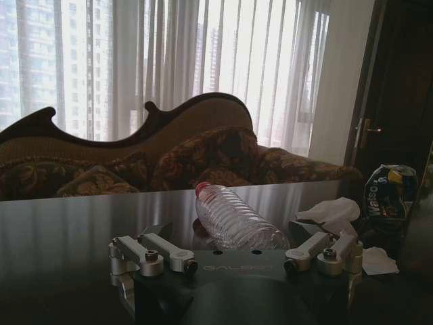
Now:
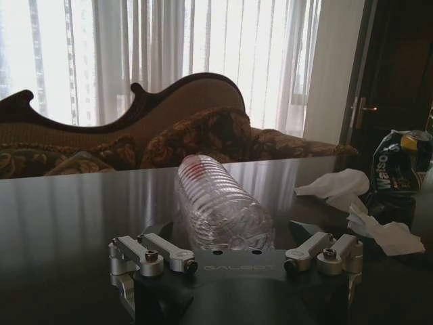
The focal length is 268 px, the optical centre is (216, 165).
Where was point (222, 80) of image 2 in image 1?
[231, 100]
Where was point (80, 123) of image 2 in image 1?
[96, 137]
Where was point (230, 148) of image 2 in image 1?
[237, 165]
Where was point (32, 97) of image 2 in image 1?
[54, 113]
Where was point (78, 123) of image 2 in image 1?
[94, 138]
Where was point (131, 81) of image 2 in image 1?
[145, 99]
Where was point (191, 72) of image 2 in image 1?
[201, 91]
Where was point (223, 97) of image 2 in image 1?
[232, 115]
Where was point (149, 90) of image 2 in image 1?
[161, 108]
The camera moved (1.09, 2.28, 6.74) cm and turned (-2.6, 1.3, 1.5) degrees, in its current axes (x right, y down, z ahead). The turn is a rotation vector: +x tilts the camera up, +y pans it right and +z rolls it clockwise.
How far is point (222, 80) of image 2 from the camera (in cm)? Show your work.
In image 1: (231, 100)
Lens distortion: small
Without the rotation = (231, 100) rotated by (2.6, -1.3, -1.5) degrees = (223, 87)
Disparity in y = 87 - 80 = 7 px, too small to triangulate
Depth ~ 181.5 cm
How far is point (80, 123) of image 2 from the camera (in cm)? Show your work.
In image 1: (96, 137)
Lens distortion: small
Without the rotation = (96, 137) rotated by (2.6, -1.3, -1.5) degrees = (87, 128)
Disparity in x = 87 - 80 = 7 px, too small to triangulate
Depth ~ 198.3 cm
